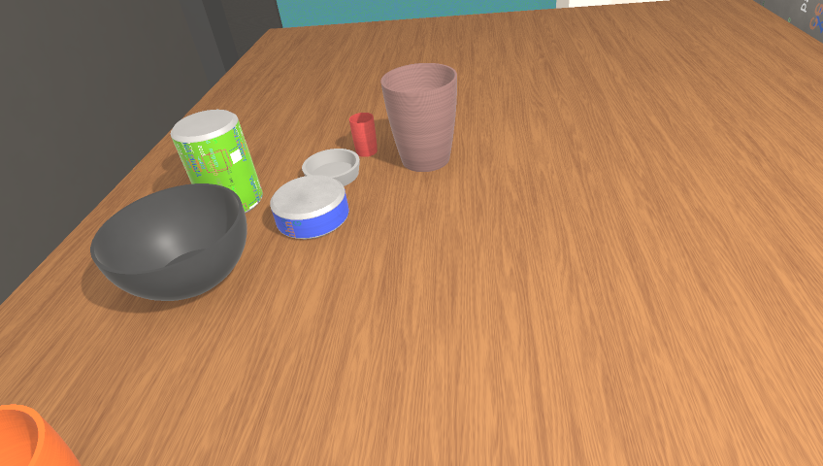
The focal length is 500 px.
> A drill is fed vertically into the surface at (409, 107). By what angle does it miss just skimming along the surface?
3°
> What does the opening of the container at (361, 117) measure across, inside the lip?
30 millimeters
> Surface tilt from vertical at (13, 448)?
5°
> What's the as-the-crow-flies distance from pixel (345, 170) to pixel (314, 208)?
133 millimeters
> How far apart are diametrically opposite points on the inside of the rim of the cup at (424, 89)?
86 millimeters
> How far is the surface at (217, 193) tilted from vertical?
3°
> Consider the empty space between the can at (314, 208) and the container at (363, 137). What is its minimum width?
98 millimeters
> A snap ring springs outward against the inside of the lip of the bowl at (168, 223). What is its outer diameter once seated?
135 millimeters
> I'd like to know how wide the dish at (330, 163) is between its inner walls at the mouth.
66 millimeters
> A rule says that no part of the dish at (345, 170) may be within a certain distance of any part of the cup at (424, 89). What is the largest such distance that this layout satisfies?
51 millimeters
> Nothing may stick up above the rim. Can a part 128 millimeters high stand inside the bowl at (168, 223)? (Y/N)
N
